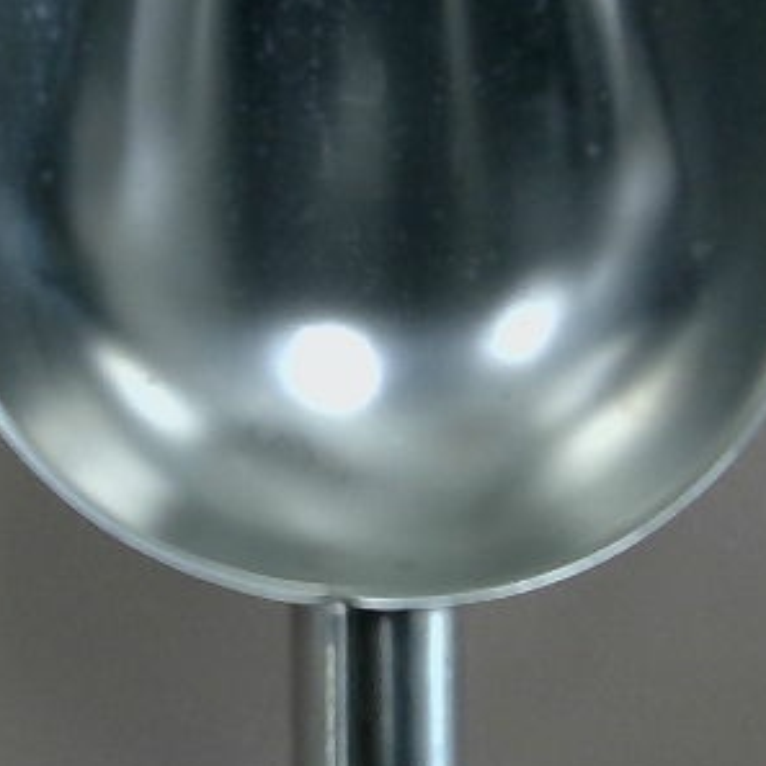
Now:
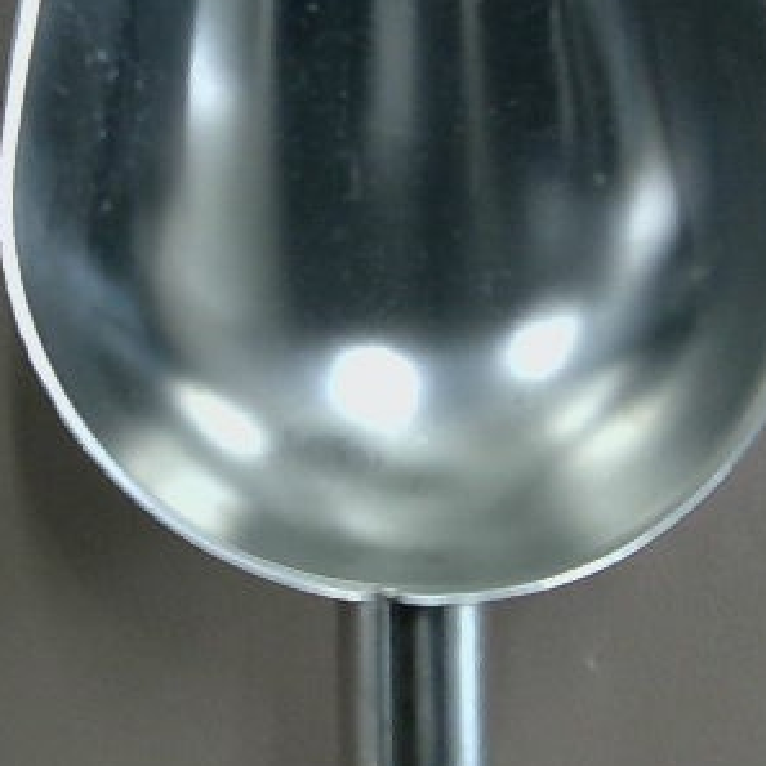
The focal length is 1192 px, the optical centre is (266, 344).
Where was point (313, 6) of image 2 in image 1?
moved
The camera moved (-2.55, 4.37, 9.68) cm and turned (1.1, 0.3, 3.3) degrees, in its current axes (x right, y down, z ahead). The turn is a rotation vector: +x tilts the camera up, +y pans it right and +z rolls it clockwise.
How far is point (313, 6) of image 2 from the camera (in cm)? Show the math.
Match in image 1: it moved, so can't triangulate
Depth ≈ 17.4 cm
